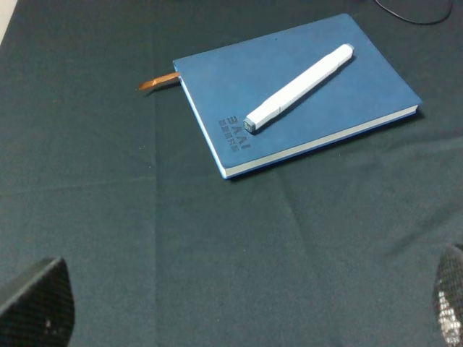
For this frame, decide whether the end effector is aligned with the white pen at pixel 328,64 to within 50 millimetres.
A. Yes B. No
B
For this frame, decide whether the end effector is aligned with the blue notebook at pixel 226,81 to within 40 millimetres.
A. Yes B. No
A
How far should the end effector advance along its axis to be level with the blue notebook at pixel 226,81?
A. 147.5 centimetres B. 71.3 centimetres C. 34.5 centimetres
C
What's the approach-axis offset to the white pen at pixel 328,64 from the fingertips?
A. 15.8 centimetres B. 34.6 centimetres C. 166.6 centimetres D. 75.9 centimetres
B
